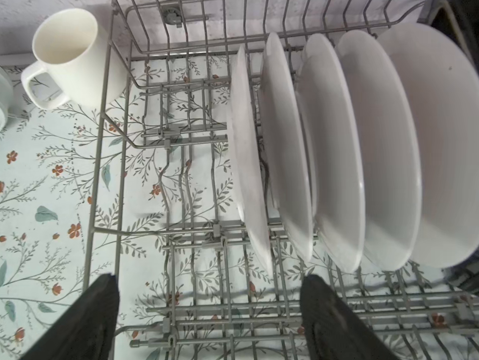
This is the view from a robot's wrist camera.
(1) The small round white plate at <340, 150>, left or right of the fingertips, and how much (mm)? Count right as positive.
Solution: 77
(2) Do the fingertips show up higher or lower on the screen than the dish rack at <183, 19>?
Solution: lower
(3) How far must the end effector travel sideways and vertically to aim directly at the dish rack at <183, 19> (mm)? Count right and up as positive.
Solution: [-41, 75]
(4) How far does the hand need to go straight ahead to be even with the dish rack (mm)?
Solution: 343
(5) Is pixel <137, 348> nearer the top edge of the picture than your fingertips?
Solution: no
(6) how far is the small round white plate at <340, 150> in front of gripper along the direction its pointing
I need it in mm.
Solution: 73
